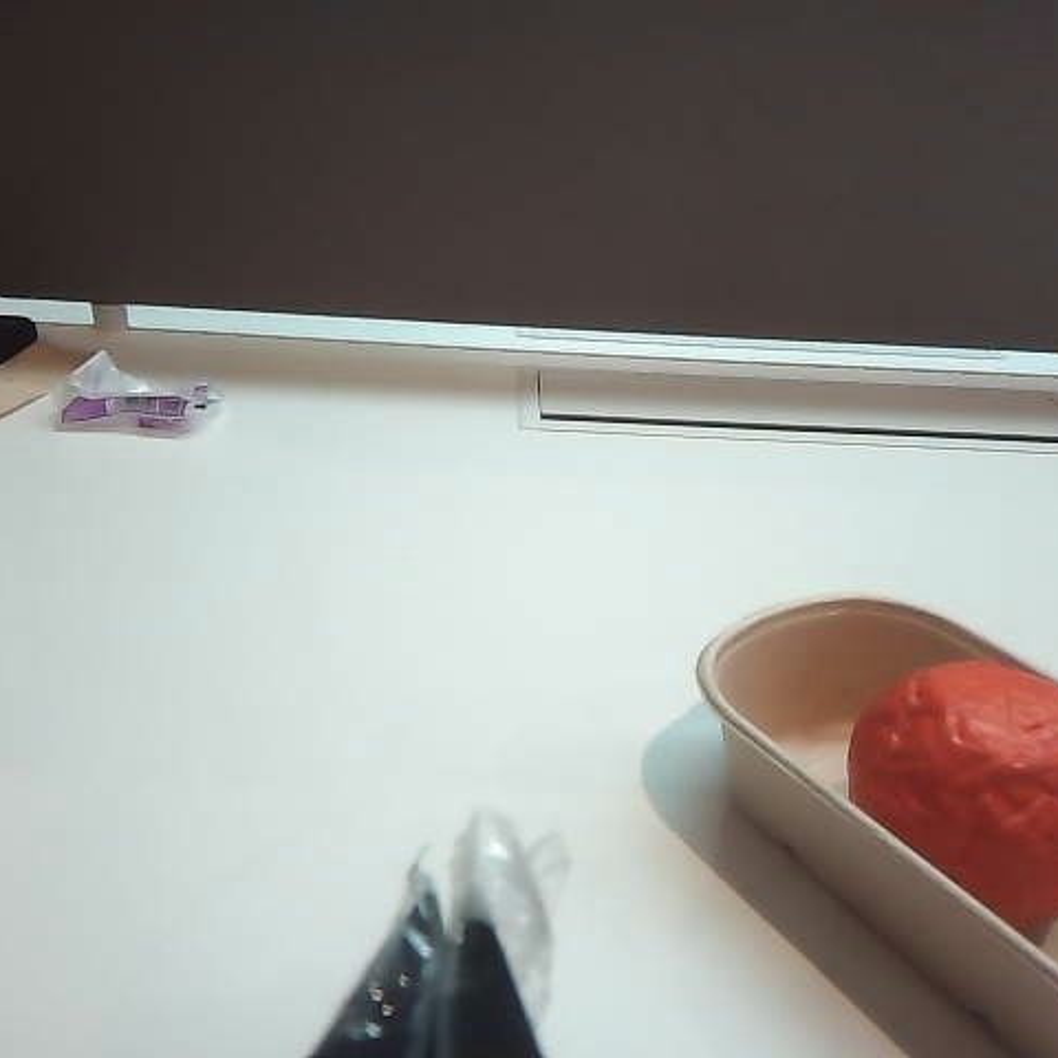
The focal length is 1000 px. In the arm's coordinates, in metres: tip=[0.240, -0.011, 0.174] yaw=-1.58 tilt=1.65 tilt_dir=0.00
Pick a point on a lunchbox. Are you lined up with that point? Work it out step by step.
Lunchbox: at (792, 660)
Spot straight below the gripper: below the image
Gap right in the image ≈ 0.101 m
Gap up in the image ≈ 0.241 m
Image right, in the arm's axes = (cos(yaw), sin(yaw)) = (cos(-1.58), sin(-1.58)) = (-0.009, -1.000)
Image up, in the arm's axes = (-sin(yaw), cos(yaw)) = (1.000, -0.009)
Move = gap right × image right + gap up × image up = 0.101 × (-0.009, -1.000) + 0.241 × (1.000, -0.009) = (0.240, -0.103) m
Target = tip + move = (0.240, -0.011) + (0.240, -0.103) = (0.480, -0.114) m
Distance to move = √(0.240² + (-0.103)²) = 0.261 m
Lined up (within 0.02 m)? 0.261 ≥ 0.02, so no
